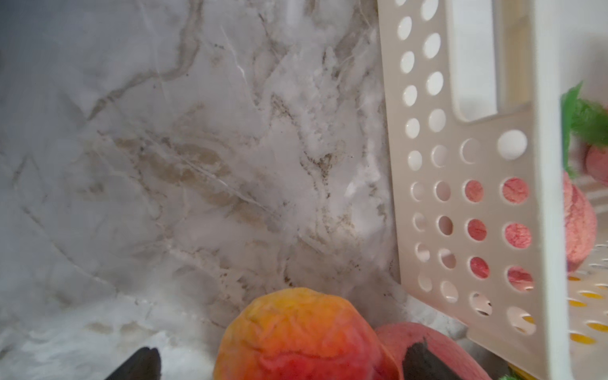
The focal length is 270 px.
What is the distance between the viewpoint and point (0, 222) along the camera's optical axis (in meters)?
0.092

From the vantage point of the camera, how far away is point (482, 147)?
10.3cm

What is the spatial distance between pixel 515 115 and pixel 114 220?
0.149 meters

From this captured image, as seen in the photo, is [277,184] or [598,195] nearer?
[277,184]

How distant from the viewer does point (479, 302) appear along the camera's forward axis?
0.387ft

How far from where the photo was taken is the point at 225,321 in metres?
0.125

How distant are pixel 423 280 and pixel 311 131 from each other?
94mm

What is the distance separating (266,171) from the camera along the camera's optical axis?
134mm

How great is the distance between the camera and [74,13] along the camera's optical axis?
10.3 centimetres

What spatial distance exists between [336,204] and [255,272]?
5.5cm

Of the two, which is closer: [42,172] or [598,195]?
[42,172]

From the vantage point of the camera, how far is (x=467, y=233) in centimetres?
11.5

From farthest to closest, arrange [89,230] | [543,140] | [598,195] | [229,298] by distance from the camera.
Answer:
[598,195]
[229,298]
[89,230]
[543,140]

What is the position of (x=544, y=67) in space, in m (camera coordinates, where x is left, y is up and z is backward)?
(-0.064, 0.030, -0.080)

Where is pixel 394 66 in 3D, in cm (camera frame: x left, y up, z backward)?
(-4.6, 5.9, -14.7)

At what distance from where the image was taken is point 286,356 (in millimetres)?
79

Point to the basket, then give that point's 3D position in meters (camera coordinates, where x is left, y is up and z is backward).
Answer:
(461, 207), at (-0.065, -0.007, -0.117)

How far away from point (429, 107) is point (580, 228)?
8.6 centimetres
